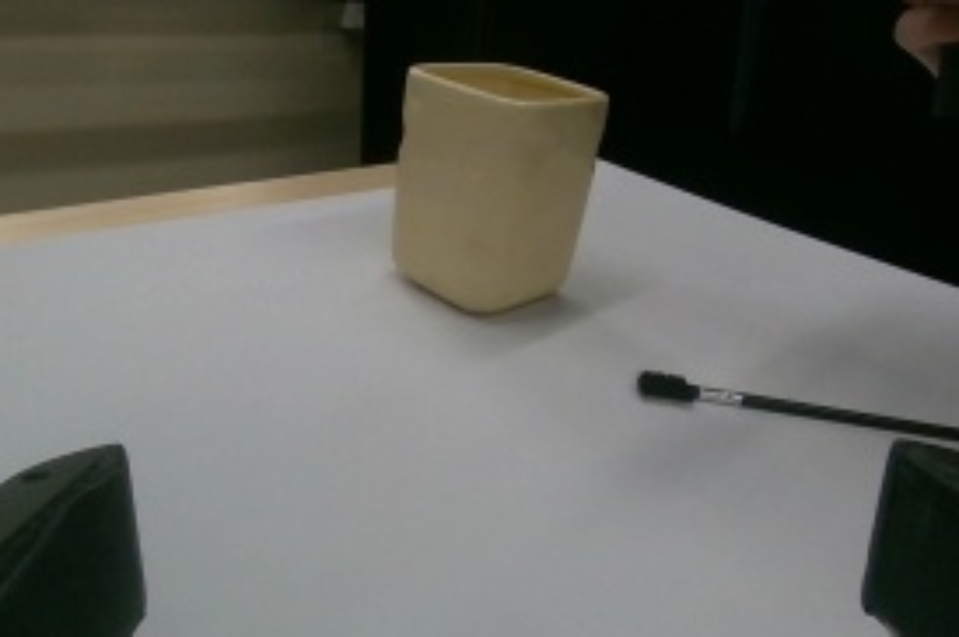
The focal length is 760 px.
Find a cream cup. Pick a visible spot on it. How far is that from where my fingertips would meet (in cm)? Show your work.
Where the fingertips would meet: pixel (492, 470), depth ~ 11.4 cm
Cream cup: pixel (495, 187), depth ~ 35.9 cm
Forward = object depth - fingertip depth = 35.9 - 11.4 = 24.5 cm
Right of the fingertips ~ 2.2 cm
Down from the fingertips ~ -11.8 cm
Total distance = sqrt(forward**2 + right**2 + down**2) = sqrt(24.5**2 + 2.2**2 + (-11.8)**2) = 27.3 cm
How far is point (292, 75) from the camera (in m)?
1.724
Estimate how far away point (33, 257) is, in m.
0.396
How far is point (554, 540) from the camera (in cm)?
26.4
